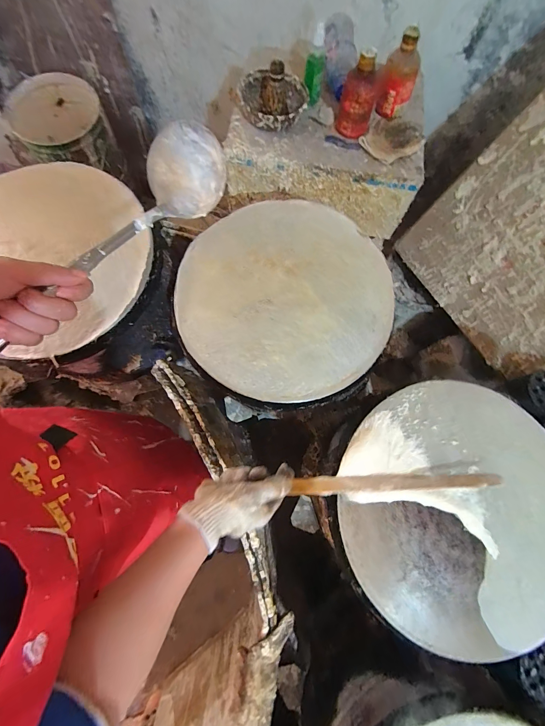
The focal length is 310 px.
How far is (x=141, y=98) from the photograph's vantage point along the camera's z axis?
4.039 feet

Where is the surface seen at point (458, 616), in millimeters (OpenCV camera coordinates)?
(260, 355, 437)

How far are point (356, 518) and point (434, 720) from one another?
26.2 cm

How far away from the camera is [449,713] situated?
16.31 inches

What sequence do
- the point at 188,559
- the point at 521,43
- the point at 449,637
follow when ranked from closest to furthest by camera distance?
1. the point at 188,559
2. the point at 449,637
3. the point at 521,43

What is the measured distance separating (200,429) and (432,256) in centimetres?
91.2

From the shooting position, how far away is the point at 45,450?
12.69 inches

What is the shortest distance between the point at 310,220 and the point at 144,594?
60.6 centimetres

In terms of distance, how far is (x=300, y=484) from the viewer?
459mm

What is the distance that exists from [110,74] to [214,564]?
1923mm

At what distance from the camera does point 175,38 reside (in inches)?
41.05

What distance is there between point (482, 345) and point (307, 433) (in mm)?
692

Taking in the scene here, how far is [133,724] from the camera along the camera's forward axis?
1072 mm

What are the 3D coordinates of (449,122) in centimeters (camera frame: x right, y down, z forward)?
(65.7, -89.2, 115.5)

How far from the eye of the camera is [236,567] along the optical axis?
1242 mm

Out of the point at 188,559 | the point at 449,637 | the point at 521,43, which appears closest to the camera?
the point at 188,559

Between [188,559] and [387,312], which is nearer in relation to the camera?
[188,559]

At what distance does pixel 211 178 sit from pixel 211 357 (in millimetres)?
263

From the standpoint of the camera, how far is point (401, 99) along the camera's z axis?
676 millimetres

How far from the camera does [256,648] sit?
484mm

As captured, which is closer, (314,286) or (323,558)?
(314,286)

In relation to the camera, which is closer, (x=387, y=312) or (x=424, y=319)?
(x=387, y=312)

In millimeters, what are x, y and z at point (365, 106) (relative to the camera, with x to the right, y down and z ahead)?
(185, -507, 618)
